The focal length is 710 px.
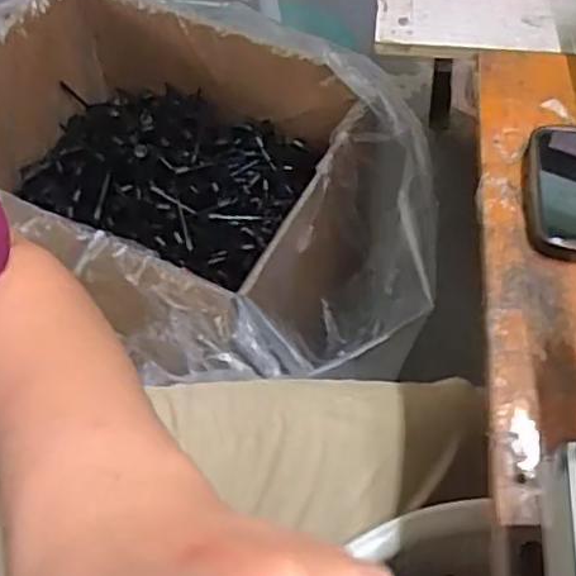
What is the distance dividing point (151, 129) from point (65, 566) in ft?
2.577

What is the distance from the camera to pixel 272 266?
2.405 feet

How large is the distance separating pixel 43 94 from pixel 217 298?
1.546ft

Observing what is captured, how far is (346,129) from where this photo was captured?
0.733 meters

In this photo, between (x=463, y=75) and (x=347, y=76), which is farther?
(x=463, y=75)

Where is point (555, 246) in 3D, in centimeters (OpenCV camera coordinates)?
(13.0, -2.0, 33.5)

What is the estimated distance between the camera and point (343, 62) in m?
0.748

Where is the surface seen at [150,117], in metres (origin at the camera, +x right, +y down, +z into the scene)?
(-0.174, -0.222, 0.920)

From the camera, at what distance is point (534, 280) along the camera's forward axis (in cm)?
33.5

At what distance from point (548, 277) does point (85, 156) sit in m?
0.744

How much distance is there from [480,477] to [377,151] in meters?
0.387

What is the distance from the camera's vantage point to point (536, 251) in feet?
1.123

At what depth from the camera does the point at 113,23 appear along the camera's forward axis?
890mm

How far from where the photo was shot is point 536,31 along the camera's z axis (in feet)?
1.375

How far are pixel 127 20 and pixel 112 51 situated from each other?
0.080 meters

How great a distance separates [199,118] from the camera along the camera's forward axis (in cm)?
93.5

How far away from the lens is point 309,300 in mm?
771

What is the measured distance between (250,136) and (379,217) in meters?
0.225

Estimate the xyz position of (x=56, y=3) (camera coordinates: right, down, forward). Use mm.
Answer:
(-284, -355, 883)
